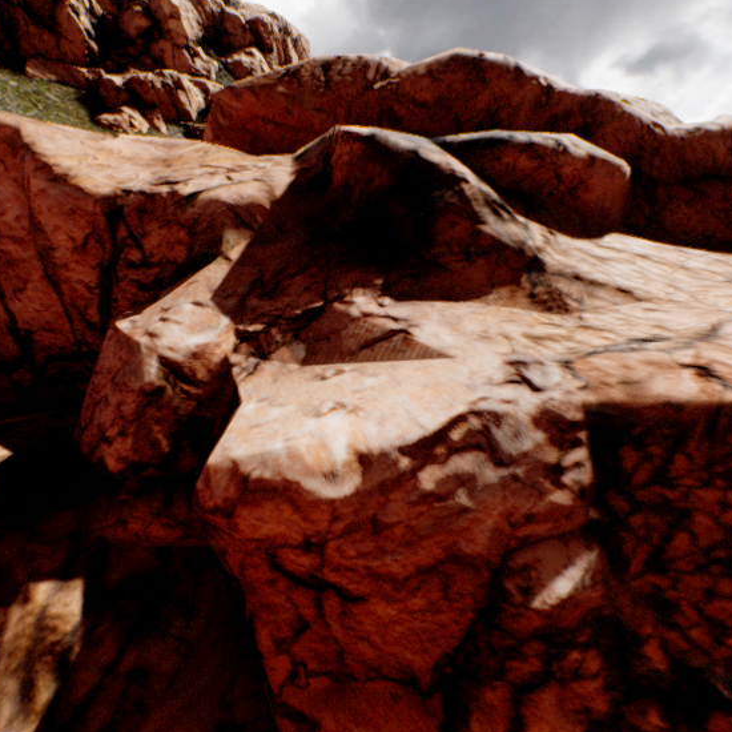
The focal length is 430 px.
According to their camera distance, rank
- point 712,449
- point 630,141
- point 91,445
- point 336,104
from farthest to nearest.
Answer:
point 336,104 → point 630,141 → point 91,445 → point 712,449

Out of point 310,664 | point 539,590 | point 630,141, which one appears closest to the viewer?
point 539,590

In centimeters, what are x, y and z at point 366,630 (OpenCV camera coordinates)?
(-1, 461, 744)

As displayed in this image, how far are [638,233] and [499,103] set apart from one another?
7462 millimetres

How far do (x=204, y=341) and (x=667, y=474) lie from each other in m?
10.1

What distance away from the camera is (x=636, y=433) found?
7506 mm

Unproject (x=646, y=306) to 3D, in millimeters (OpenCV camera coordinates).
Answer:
(7001, -1490, 11053)

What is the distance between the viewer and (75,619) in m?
8.39

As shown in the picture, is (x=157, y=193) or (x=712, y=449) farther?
(x=157, y=193)

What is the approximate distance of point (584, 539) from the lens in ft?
22.8

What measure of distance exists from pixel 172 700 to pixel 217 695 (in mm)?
846

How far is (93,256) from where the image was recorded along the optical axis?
14.4 meters

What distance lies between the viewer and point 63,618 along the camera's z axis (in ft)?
27.3

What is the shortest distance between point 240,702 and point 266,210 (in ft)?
44.5

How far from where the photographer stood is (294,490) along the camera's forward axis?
669 centimetres

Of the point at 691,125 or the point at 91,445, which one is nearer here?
the point at 91,445

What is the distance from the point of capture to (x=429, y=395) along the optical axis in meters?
8.33

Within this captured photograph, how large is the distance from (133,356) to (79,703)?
6.99 m

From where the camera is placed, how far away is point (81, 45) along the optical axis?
168 ft

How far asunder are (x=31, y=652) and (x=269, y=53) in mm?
90675

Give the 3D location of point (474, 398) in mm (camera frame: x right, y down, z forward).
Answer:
(2037, 617, 8196)

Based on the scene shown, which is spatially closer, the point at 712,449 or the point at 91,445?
the point at 712,449

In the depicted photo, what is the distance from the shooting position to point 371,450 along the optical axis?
7111mm
